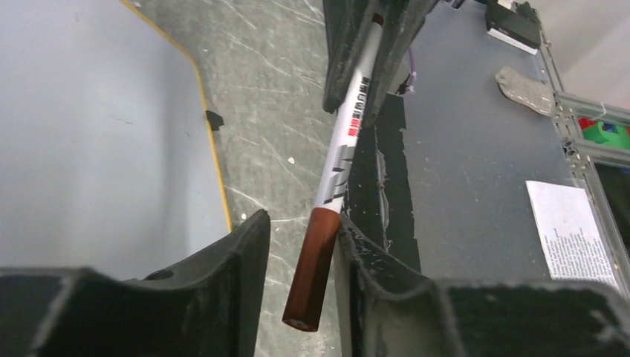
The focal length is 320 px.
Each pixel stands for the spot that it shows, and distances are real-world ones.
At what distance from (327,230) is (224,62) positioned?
450 mm

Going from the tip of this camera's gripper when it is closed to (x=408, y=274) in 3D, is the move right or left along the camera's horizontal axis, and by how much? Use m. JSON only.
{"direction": "right", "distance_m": 0.029}

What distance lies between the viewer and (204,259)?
8.9 cm

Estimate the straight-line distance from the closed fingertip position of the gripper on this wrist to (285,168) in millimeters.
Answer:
312

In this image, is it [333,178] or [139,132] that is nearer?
[333,178]

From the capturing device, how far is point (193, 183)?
13.20 inches

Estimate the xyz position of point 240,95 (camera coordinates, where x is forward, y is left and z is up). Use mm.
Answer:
(478, 110, 127)

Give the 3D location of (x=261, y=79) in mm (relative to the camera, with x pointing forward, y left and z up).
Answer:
(500, 83, 157)

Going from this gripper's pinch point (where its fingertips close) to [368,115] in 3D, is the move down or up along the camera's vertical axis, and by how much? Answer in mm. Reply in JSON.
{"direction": "up", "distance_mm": 45}

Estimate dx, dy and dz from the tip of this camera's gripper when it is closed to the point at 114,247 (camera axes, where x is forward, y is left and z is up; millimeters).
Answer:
(62, 127, -27)

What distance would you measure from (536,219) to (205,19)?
0.659 meters

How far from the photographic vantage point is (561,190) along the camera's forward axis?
61.4 cm

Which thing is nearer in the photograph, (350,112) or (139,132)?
(350,112)

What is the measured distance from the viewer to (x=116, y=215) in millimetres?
224

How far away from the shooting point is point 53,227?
183 mm

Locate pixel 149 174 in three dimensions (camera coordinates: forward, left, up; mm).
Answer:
(275, 142, 5)

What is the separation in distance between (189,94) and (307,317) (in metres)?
0.368

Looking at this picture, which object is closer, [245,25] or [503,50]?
[245,25]

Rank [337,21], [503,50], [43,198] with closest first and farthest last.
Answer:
[337,21] → [43,198] → [503,50]

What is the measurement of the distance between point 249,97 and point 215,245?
0.413 m

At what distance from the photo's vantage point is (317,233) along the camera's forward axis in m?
0.112

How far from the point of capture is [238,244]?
0.330 feet

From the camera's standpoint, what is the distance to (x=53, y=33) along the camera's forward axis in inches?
10.07

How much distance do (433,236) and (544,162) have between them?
33.2 cm

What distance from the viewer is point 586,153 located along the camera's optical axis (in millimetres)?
672

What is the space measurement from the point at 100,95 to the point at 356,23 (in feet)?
0.797

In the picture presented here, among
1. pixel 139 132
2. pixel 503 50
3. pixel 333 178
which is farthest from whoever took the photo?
pixel 503 50
